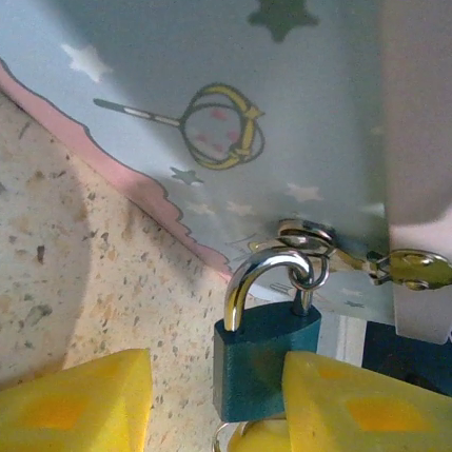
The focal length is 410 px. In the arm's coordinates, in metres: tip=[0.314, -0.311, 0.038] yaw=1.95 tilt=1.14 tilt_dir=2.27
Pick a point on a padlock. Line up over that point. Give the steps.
Padlock: at (255, 338)
Where the gripper would land: (217, 370)
Offset right in the image ≈ 0.001 m
Offset up in the image ≈ 0.009 m
Image right, in the arm's axes = (cos(yaw), sin(yaw)) = (cos(1.95), sin(1.95)) = (-0.370, 0.929)
Image up, in the arm's axes = (-sin(yaw), cos(yaw)) = (-0.929, -0.370)
Move = offset right · image right + offset up · image up = 0.001 · (-0.370, 0.929) + 0.009 · (-0.929, -0.370) = (-0.009, -0.002) m
Target = tip + move = (0.314, -0.311) + (-0.009, -0.002) = (0.305, -0.313) m
Length of the move = √((-0.009)² + (-0.002)²) = 0.009 m
Lined up already (within 0.02 m)? 0.009 < 0.02, so yes
